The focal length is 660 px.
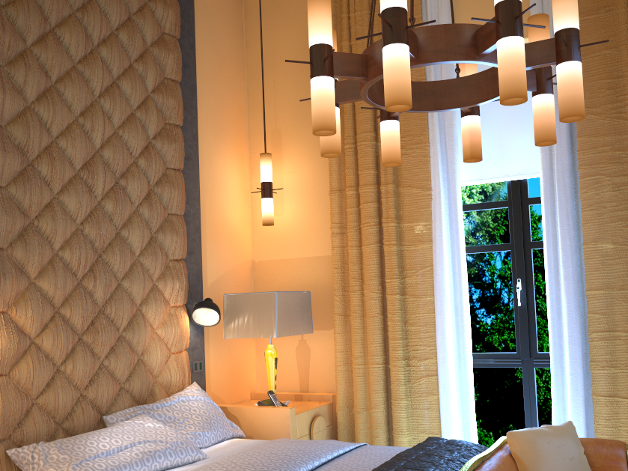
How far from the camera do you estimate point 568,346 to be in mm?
3895

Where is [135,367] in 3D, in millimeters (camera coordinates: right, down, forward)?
(-1033, 765, 3858)

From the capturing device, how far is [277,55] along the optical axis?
521 cm

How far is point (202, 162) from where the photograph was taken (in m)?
4.73

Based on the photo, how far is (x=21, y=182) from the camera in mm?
3279

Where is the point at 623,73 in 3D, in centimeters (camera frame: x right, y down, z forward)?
(183, -95, 390)

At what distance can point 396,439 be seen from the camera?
4293 millimetres

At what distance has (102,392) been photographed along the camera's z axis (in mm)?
3579

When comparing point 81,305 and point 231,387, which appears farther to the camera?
point 231,387

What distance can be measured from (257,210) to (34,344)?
2.26 m

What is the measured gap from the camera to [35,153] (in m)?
3.37

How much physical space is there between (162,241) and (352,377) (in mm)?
1585

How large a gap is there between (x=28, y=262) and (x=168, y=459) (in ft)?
3.85

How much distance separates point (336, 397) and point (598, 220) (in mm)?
2059

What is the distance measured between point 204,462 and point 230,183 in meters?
2.22

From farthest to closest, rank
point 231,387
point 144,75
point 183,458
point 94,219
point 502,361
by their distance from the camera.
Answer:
point 231,387 > point 502,361 > point 144,75 > point 94,219 > point 183,458

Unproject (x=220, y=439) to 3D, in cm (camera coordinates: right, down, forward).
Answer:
(-55, 119, 386)

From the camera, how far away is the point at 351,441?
4.51 meters

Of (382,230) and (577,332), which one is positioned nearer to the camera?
(577,332)

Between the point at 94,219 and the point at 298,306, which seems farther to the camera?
the point at 298,306

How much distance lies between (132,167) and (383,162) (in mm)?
1697

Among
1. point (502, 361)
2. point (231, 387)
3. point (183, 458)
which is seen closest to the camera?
point (183, 458)

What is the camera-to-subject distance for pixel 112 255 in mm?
3753
